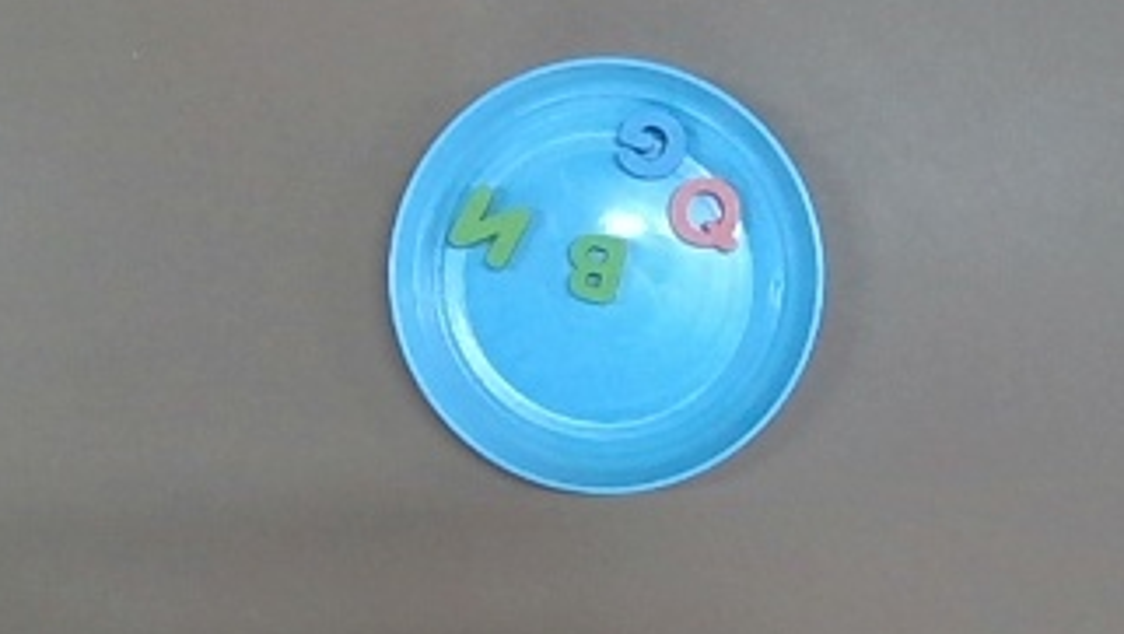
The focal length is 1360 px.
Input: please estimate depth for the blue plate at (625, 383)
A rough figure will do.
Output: 25 in
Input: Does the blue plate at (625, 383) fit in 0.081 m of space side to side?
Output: no
